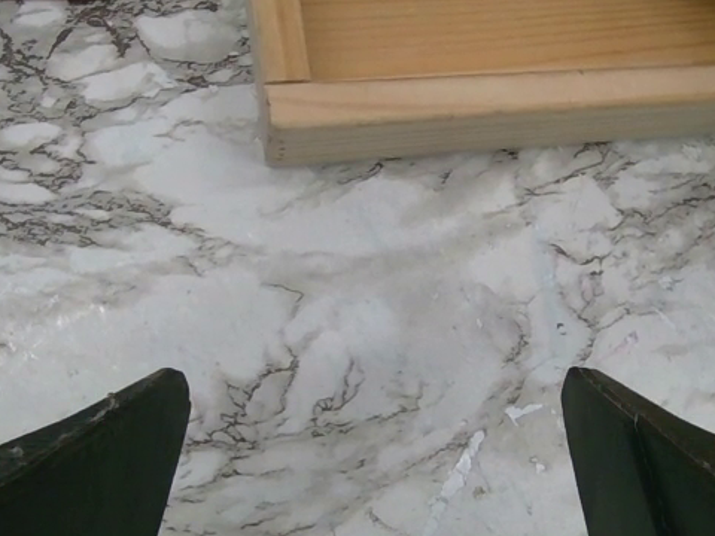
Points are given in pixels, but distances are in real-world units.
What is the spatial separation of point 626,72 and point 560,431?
0.515ft

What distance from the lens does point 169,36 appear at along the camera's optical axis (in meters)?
0.277

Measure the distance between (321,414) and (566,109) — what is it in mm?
158

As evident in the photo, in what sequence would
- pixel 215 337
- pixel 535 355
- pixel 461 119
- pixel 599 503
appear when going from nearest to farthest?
pixel 599 503 < pixel 461 119 < pixel 215 337 < pixel 535 355

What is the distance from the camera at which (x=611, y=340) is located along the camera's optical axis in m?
0.294

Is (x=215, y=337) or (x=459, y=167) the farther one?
(x=459, y=167)

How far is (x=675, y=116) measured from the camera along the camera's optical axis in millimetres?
275

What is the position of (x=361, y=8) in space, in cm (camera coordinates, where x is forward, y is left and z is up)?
(28.7, -0.2, 11.3)

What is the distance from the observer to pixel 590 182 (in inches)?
11.87

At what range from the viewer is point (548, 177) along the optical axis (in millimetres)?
298

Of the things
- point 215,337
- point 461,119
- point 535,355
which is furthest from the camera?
point 535,355

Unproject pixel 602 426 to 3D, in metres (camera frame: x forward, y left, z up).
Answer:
(0.118, -0.047, -0.030)

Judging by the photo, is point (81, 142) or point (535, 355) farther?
point (535, 355)

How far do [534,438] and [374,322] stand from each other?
0.090 m

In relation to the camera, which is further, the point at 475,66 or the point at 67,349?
the point at 475,66

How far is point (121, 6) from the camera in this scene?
0.275 meters

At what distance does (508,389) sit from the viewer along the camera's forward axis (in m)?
0.283

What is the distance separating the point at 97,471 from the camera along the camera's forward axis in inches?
4.17

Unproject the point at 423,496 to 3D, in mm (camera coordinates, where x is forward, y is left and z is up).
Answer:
(272, -29, -99)

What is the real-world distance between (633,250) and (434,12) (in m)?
0.145

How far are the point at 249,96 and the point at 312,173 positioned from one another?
0.136 ft

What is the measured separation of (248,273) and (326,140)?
0.065 meters

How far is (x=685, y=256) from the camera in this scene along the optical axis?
0.306 m
